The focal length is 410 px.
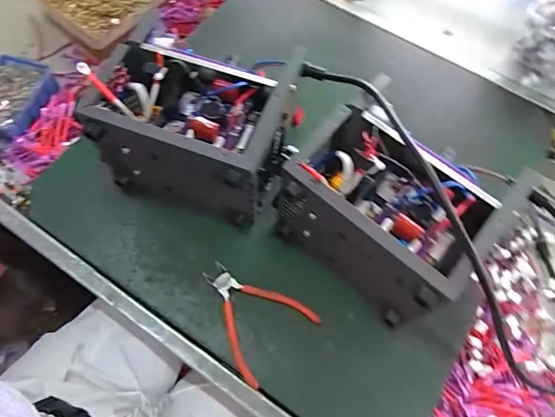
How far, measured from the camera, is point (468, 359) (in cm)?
54.9

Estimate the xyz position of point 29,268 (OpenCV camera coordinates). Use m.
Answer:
(-0.650, 0.158, 1.084)

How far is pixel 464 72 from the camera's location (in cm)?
67.7

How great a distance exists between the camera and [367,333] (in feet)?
1.625

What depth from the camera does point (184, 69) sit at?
49.3cm

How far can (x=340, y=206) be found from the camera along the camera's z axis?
1.347 feet

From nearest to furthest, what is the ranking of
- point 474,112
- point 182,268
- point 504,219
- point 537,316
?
point 504,219 < point 182,268 < point 537,316 < point 474,112

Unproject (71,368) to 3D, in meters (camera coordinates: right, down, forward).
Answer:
(-0.273, 0.211, 0.547)

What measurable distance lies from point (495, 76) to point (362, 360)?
0.519 meters

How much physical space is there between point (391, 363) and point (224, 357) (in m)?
0.195

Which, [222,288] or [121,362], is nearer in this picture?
[222,288]

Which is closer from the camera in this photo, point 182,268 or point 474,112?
point 182,268

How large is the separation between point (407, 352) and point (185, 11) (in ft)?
2.397

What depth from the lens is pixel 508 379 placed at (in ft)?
1.783

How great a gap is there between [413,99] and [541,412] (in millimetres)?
484

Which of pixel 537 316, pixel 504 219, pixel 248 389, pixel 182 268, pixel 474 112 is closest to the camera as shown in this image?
pixel 504 219

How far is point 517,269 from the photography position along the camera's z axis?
2.022 ft

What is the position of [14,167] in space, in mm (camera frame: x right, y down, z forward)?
(-410, -64, 644)

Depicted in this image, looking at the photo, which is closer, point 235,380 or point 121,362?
point 235,380

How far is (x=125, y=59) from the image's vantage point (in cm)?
52.1

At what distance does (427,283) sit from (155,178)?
0.345m

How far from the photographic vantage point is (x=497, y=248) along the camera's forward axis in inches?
23.93

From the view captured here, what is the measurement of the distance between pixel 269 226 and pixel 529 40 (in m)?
0.519
